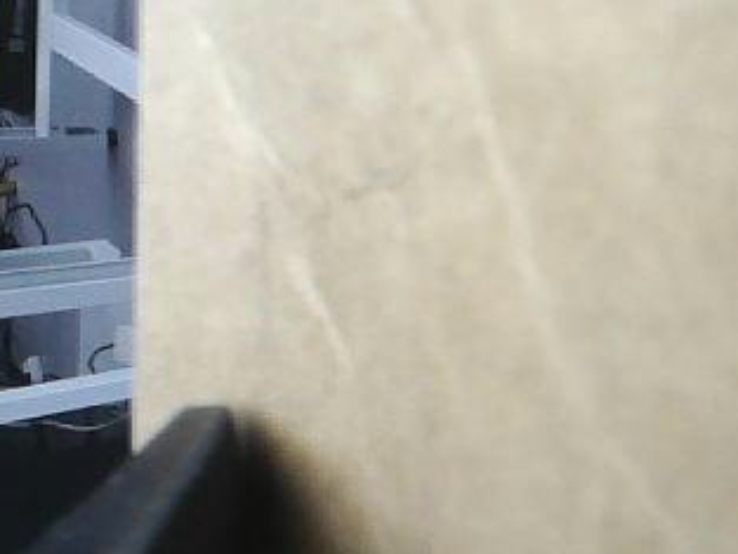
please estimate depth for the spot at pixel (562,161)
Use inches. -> 3.2
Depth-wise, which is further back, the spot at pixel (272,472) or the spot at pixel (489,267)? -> spot at pixel (272,472)
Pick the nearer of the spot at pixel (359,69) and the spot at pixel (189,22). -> spot at pixel (359,69)
